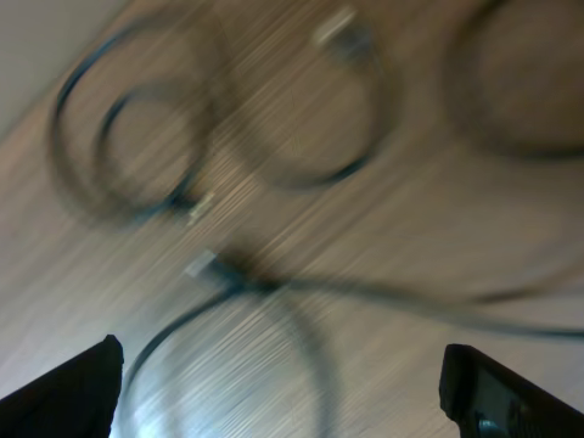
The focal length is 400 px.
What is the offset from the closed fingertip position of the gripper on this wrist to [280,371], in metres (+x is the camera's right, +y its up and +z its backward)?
(-0.006, -0.063, -0.158)

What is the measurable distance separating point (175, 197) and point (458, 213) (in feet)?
0.624

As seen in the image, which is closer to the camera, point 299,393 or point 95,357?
point 95,357

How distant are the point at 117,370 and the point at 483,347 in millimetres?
211

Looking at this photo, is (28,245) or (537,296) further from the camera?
(28,245)

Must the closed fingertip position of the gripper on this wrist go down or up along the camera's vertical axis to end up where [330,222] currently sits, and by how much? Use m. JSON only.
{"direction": "up", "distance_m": 0.033}

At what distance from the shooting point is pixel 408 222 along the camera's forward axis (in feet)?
0.817

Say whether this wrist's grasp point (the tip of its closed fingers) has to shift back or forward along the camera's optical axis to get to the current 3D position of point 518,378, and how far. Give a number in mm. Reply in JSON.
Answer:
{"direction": "back", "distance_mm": 20}

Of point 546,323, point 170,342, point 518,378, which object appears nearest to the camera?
point 518,378

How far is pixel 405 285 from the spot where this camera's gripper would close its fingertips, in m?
0.166

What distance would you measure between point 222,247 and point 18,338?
0.176 m

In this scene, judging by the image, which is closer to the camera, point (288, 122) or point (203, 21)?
point (288, 122)

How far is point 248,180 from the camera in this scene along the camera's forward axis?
0.274 meters

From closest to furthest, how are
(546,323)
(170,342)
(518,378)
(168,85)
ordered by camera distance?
(518,378) < (546,323) < (170,342) < (168,85)

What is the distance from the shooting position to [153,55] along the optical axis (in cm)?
30.2

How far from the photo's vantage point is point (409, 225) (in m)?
0.249

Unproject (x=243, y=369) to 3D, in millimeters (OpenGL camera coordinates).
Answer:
(-31, -98, -258)

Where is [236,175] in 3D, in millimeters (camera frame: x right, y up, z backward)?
(-39, 30, -276)

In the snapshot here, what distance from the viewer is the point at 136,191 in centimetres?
29.0

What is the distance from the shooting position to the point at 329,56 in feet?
0.896

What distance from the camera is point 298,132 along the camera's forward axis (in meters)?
0.271

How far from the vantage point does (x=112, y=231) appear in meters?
0.290

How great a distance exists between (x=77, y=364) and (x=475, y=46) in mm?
277

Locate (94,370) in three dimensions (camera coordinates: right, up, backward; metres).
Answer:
(-0.041, -0.031, -0.080)

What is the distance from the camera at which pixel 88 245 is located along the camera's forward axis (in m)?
0.293

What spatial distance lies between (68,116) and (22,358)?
190 mm

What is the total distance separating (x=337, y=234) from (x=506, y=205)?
10.3 centimetres
